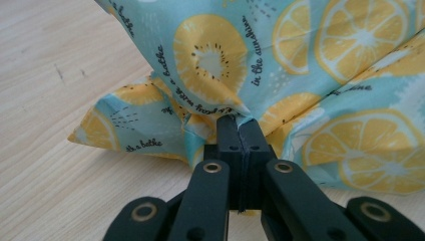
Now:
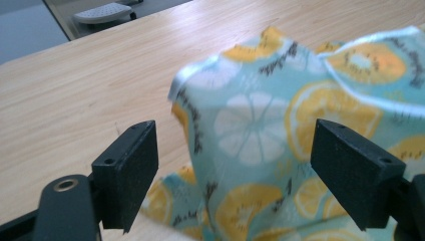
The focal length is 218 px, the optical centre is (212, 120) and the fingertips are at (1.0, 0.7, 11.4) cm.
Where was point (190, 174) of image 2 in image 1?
[136, 91]
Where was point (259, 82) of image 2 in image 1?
out of view
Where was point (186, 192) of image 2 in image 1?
[132, 118]
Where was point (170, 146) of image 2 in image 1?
[118, 76]
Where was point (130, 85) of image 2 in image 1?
[69, 26]
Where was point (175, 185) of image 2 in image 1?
[115, 110]
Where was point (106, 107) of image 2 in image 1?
[43, 51]
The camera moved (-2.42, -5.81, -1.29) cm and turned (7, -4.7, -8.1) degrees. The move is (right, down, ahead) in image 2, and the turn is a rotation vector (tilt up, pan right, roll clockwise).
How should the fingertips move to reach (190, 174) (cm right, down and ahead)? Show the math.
Same point in image 1: (136, 91)
Lens distortion: small
Corrected for the turn = (136, 91) rotated by (-7, 4.7, 8.1) degrees = (159, 109)
Parallax in y = 109 - 174 = -65 px
Pixels from centre = 109 - 120 = -11 px
Depth = (focal length * move down - pixels from centre * move ahead) / parallax = (218 * (-5.81) - (-11) * (-1.29)) / (-65) = (-1266.58 - 14.19) / (-65) = -1280.77 / (-65) = 19.7 cm
Right of the camera = (x - centre x) * depth / focal length = (190 - 212) * 19.7 / 218 = -2.0 cm
Down from the camera = (y - centre y) * depth / focal length = (174 - 120) * 19.7 / 218 = 4.9 cm
From the fingertips = (right, down, depth) - fingertips = (-2.0, 4.9, 19.7) - (1.0, 0.7, 11.4) = (-3.0, 4.2, 8.3) cm
Would closing now pinch that exact spot? no
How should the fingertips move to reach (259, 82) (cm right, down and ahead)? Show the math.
Same point in image 1: out of view, so can't triangulate
Depth by eye ~ 13.4 cm
Right of the camera = (x - centre x) * depth / focal length = (259 - 212) * 13.4 / 218 = 2.9 cm
Down from the camera = (y - centre y) * depth / focal length = (82 - 120) * 13.4 / 218 = -2.3 cm
From the fingertips = (right, down, depth) - fingertips = (2.9, -2.3, 13.4) - (1.0, 0.7, 11.4) = (1.9, -3.0, 2.0) cm
Would closing now pinch that exact spot? no
